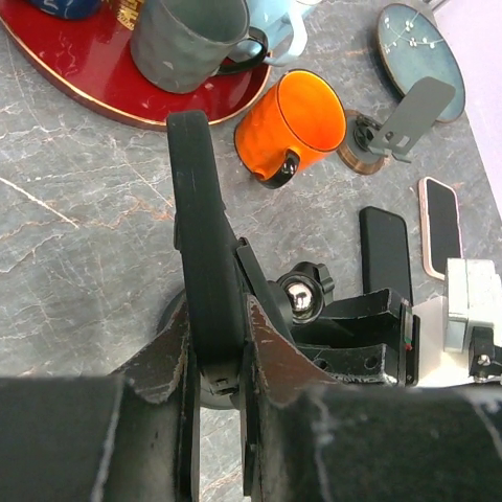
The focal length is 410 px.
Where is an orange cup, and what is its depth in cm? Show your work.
Position in the image: (292, 110)
Endpoints: (251, 171), (333, 89)
Apparent span = √((333 − 251)² + (171 − 89)²) = 116 px
Real span ≈ 11.7 cm
Depth = focal length × real span / apparent span = 410 × 11.7 / 116 = 41.4 cm
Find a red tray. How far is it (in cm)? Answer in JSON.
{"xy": [83, 56], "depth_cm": 37.3}
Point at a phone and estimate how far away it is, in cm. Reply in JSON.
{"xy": [385, 255], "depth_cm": 50.5}
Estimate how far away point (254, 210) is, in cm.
43.4
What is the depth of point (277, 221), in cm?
44.7
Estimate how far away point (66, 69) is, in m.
0.361
